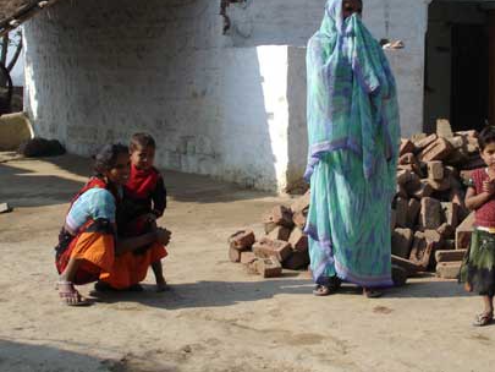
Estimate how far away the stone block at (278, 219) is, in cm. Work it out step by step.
Edge pixels: (263, 222), (294, 222)
Actual span ≈ 22.9 cm
Span in pixels = 294 − 263 = 31 px
Focal length ≈ 870 px
Distance = focal length × actual span ÷ span in pixels = 870 × 22.9 ÷ 31 = 642.7 cm
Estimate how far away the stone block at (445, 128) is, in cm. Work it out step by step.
Edge pixels: (444, 118), (445, 138)
Actual span ≈ 17.4 cm
Span in pixels = √((445 − 444)² + (138 − 118)²) = 20 px
Distance = focal length × actual span ÷ span in pixels = 870 × 17.4 ÷ 20 = 756.9 cm
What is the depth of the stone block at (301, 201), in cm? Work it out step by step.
Edge pixels: (290, 208), (309, 195)
Actual span ≈ 16.9 cm
Span in pixels = √((309 − 290)² + (208 − 195)²) = 23 px
Distance = focal length × actual span ÷ span in pixels = 870 × 16.9 ÷ 23 = 639.3 cm
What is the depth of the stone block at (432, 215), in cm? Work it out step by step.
Edge pixels: (430, 197), (430, 229)
Actual span ≈ 23.3 cm
Span in pixels = 229 − 197 = 32 px
Distance = focal length × actual span ÷ span in pixels = 870 × 23.3 ÷ 32 = 633.5 cm
